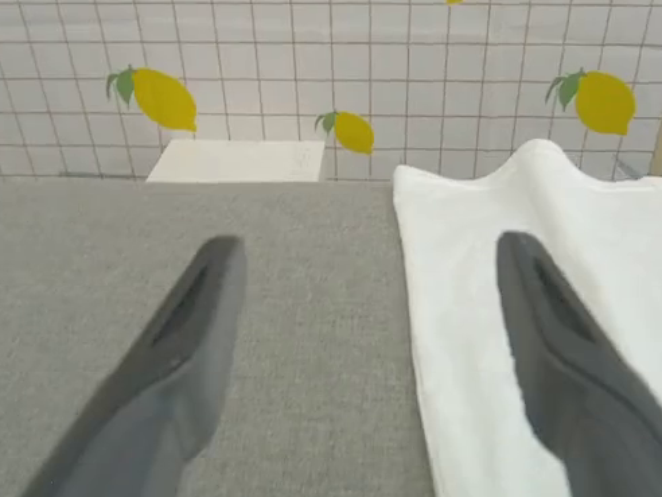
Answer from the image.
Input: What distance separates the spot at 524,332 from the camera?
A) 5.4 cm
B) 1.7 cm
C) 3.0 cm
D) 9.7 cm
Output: D) 9.7 cm
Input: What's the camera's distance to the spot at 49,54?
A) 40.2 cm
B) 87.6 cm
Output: B) 87.6 cm
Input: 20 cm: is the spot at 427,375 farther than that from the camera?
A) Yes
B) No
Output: A) Yes
